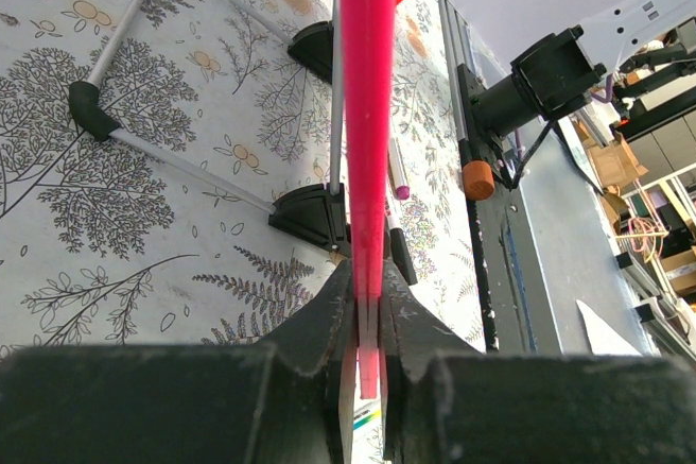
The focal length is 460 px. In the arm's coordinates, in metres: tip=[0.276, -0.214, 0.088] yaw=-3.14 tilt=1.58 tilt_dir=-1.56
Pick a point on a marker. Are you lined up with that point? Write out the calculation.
Marker: pixel (403, 192)
Where the gripper would land if it went straight down: (235, 346)
Gap right in the picture ≈ 0.107 m
Gap up in the picture ≈ 0.158 m
Picture right, in the arm's axes = (cos(yaw), sin(yaw)) = (cos(-3.14), sin(-3.14)) = (-1.000, -0.002)
Picture up, in the arm's axes = (-sin(yaw), cos(yaw)) = (0.002, -1.000)
Move = gap right × picture right + gap up × picture up = 0.107 × (-1.000, -0.002) + 0.158 × (0.002, -1.000) = (-0.107, -0.158) m
Goal = tip + move = (0.276, -0.214) + (-0.107, -0.158) = (0.169, -0.372) m
Length of the move = √((-0.107)² + (-0.158)²) = 0.191 m
Lined up (within 0.02 m)? 0.191 ≥ 0.02, so no
